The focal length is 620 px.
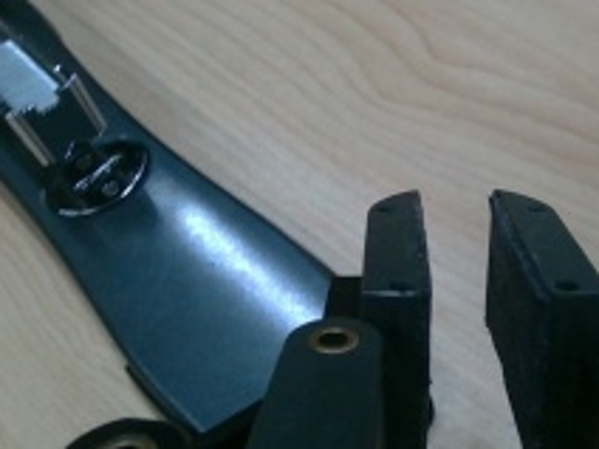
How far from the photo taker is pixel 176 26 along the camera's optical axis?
0.238 metres

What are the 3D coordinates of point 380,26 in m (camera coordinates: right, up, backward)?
(0.029, 0.072, -0.219)

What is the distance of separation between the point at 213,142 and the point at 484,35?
0.331 feet

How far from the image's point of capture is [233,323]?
149 millimetres

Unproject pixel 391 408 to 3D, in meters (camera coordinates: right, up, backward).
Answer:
(0.012, -0.024, -0.080)

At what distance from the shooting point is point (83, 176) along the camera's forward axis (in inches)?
7.05

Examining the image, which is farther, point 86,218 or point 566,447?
point 86,218

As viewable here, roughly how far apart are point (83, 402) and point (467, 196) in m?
0.113

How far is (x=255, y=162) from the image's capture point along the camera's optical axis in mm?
194

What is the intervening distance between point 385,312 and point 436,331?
3.23 inches

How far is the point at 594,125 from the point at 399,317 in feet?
0.448

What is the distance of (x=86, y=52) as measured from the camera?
0.778ft

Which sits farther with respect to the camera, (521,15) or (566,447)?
(521,15)

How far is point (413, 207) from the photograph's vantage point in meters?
0.101

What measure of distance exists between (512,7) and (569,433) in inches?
7.19

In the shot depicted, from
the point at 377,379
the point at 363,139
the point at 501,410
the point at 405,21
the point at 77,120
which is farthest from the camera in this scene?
the point at 405,21

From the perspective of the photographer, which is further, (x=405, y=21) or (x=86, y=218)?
(x=405, y=21)

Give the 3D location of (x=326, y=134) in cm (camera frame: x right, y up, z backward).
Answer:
(0.9, 2.9, -19.5)

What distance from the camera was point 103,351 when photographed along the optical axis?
0.168m

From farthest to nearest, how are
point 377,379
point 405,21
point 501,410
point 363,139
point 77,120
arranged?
1. point 405,21
2. point 363,139
3. point 77,120
4. point 501,410
5. point 377,379

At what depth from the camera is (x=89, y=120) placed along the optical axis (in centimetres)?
16.4

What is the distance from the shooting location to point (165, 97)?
217 millimetres

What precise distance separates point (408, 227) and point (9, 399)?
0.120 metres
